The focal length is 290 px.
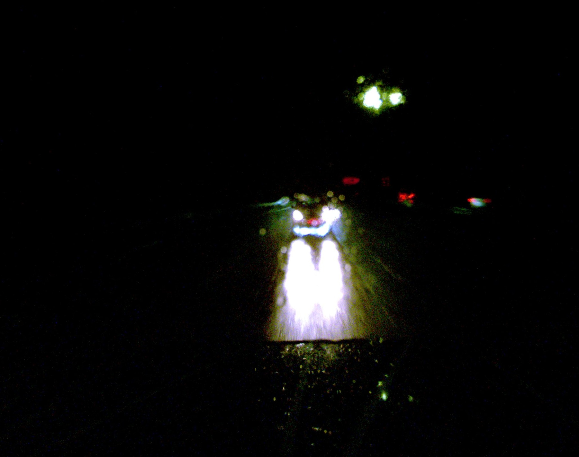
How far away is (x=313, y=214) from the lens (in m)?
11.8

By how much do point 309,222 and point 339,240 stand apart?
1.54 meters

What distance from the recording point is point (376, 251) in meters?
8.02

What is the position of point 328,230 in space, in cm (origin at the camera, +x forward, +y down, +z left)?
(1187, 10, -157)

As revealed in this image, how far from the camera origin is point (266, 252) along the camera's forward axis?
334 inches

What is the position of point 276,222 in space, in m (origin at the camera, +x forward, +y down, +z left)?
(16.95, -0.34, 0.72)

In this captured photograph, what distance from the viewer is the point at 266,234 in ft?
39.3

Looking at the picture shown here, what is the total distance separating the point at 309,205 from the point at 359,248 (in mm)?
3615

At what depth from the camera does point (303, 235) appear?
36.6 ft

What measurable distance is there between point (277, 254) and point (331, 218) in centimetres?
422

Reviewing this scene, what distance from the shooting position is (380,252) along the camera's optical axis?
7.97m

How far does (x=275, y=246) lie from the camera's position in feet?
31.4

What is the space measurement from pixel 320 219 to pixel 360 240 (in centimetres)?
227

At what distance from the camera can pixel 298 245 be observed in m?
11.1

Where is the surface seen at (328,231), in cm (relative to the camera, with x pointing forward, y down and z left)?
(1199, 14, -159)

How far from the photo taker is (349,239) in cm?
1012

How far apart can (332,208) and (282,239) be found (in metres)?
2.64

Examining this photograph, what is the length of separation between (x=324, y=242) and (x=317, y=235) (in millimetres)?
1350
